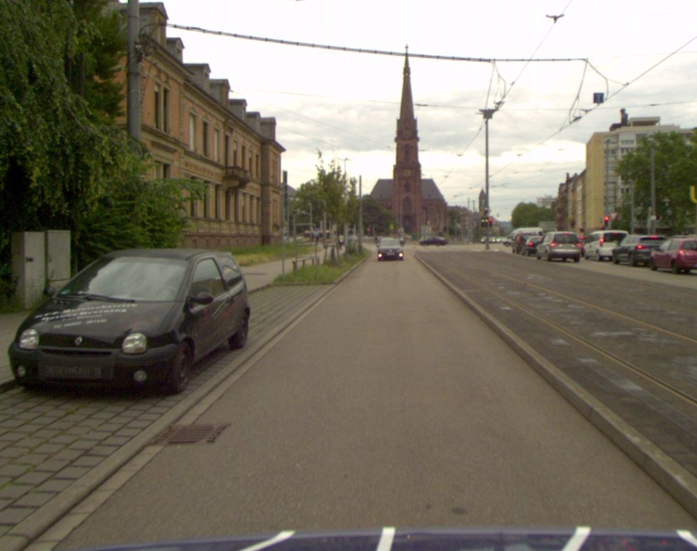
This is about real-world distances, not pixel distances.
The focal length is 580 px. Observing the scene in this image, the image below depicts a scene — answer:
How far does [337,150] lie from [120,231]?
1413 cm

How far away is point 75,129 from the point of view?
10.4 m

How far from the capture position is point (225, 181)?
44367mm

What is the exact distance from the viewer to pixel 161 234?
54.8 ft

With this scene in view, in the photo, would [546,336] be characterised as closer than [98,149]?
Yes

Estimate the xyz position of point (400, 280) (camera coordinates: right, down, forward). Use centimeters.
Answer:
(207, 16, 2134)

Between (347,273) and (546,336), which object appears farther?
(347,273)

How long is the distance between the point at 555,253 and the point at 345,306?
20.7 m

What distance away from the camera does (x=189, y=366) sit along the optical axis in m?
6.25

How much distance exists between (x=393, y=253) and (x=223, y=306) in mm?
29760

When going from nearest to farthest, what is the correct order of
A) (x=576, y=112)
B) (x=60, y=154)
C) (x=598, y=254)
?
(x=60, y=154) → (x=576, y=112) → (x=598, y=254)

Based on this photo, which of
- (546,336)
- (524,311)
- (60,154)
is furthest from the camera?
(524,311)

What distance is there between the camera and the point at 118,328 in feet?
19.0

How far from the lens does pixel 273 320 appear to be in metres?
11.9

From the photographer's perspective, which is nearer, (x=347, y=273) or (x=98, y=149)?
(x=98, y=149)

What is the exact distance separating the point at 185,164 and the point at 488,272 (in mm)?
19500

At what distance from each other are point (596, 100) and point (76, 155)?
14169 mm

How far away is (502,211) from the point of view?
56819mm

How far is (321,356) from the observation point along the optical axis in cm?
825

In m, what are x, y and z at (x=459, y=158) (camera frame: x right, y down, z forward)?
(5.84, -5.99, 28.71)

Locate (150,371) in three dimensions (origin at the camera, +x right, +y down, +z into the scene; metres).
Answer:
(-1.78, 0.86, 5.51)

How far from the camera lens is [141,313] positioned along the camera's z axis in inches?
289

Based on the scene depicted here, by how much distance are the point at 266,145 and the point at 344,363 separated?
170 ft
